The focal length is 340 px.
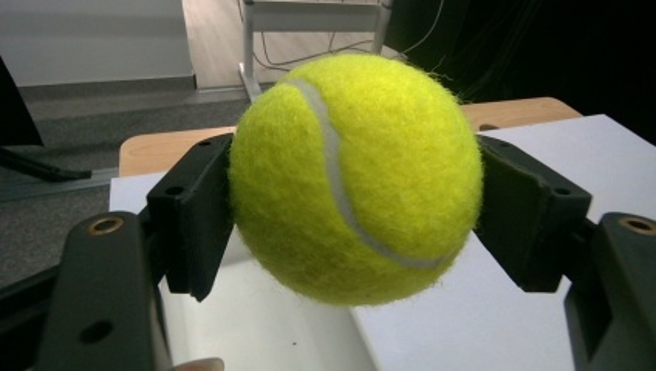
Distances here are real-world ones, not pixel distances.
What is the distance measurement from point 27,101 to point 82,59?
11.98 inches

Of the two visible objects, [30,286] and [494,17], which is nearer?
[30,286]

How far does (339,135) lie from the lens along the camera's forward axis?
0.197 ft

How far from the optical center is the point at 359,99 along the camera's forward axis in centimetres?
6.1

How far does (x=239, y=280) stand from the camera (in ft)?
0.923

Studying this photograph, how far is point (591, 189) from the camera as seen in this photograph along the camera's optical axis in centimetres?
45.0

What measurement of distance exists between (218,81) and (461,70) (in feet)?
4.407

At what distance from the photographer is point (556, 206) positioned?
72 millimetres

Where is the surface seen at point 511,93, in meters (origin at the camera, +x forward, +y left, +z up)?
(1.583, -0.869, 0.438)

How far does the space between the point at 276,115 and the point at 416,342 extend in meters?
0.254

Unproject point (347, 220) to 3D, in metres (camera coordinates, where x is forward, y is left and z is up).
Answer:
(0.061, -0.003, -0.006)

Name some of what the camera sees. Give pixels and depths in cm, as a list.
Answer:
- tennis ball (351, 175): 5.9 cm

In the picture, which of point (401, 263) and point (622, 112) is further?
point (622, 112)

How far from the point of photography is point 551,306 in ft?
1.007

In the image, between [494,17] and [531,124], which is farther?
[494,17]

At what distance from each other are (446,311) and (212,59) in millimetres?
2111

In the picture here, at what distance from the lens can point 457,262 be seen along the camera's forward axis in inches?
12.82

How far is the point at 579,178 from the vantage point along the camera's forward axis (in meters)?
0.464
